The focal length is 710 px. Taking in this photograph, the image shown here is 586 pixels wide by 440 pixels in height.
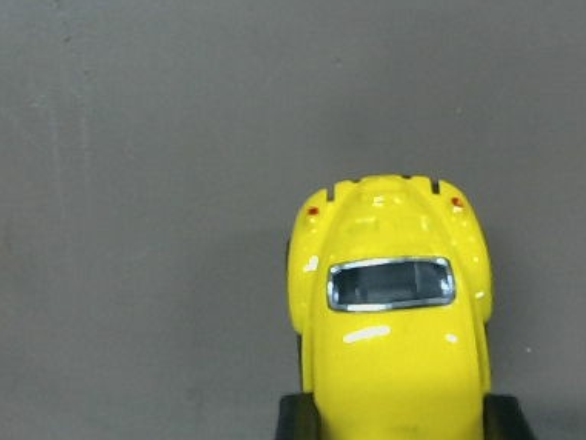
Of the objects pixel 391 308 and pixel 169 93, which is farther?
pixel 169 93

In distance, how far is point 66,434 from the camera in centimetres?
22.1

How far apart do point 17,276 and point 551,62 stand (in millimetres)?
166

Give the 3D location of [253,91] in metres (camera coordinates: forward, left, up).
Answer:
(0.201, 0.011, 0.036)

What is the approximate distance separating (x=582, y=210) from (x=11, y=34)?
170mm

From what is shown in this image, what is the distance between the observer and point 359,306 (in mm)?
152

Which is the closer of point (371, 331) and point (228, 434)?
point (371, 331)

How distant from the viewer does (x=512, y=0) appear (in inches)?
7.67

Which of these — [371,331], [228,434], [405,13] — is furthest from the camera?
[228,434]

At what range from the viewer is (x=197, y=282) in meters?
0.212

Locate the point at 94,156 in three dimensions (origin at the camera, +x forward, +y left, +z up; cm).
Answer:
(20.6, 5.6, 1.8)

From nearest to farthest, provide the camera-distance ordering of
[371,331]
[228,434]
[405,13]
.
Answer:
[371,331], [405,13], [228,434]

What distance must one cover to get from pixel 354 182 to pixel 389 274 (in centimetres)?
2.8

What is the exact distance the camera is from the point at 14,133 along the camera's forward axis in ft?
0.673

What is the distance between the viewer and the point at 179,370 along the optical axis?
21.7 centimetres

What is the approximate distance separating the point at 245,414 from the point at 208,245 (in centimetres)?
5.3

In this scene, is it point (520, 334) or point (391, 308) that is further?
point (520, 334)

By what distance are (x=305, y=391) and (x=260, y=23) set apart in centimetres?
10.0

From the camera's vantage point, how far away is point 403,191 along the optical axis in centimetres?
16.5

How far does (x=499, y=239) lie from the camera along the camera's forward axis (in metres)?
0.207

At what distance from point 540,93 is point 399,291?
86 millimetres

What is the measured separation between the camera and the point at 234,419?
0.719 feet

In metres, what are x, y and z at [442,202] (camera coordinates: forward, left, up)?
(0.164, -0.035, 0.004)
